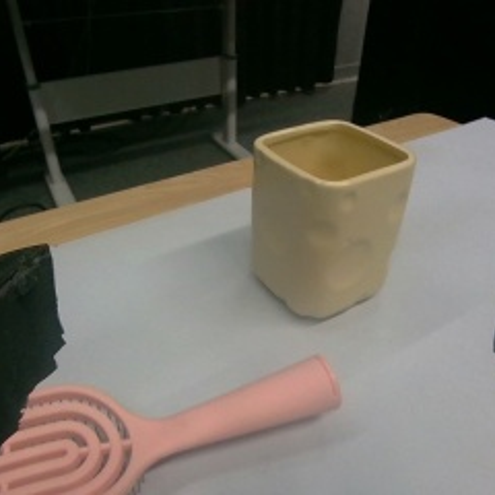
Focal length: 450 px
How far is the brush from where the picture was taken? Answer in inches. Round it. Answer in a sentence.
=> It's roughly 9 inches from the lens.
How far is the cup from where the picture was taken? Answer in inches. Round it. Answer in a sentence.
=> It's roughly 10 inches from the lens.
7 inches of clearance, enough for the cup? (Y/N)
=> Y
